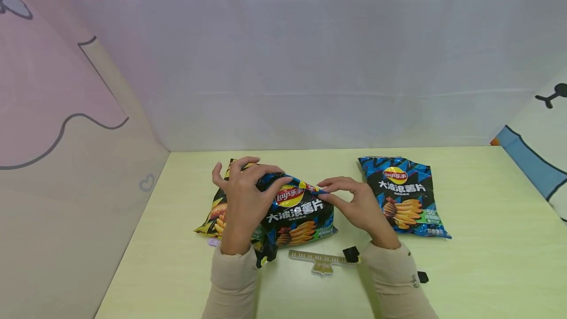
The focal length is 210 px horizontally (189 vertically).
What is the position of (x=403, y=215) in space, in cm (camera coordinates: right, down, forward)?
(25.5, 13.2, 45.4)

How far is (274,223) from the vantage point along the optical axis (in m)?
0.41

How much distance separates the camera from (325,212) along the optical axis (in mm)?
420

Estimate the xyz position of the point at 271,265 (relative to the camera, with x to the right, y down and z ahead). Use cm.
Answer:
(-2.9, 25.0, 45.0)

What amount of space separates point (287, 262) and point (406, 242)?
263 mm

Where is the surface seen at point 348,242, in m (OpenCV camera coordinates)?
(0.143, 0.208, 0.478)

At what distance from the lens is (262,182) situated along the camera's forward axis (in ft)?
1.21

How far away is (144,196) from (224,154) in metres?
0.24

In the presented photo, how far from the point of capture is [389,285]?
1.094 ft

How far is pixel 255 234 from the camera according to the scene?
1.502 feet

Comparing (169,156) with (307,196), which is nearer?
(307,196)

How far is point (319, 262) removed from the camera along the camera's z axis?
0.44m

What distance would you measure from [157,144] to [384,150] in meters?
0.65

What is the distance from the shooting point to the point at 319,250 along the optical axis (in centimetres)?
46.5

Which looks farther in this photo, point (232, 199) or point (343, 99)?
point (343, 99)

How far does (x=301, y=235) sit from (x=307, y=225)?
28mm

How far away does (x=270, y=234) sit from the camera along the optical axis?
421mm

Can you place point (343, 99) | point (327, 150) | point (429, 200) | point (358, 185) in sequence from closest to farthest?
point (358, 185)
point (429, 200)
point (343, 99)
point (327, 150)

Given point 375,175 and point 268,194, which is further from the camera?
point 375,175

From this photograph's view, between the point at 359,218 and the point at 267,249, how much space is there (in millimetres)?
170

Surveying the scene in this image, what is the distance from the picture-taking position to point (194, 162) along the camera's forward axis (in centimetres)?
63.3

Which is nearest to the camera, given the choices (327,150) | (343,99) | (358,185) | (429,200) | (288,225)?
(358,185)

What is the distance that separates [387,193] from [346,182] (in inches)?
6.81
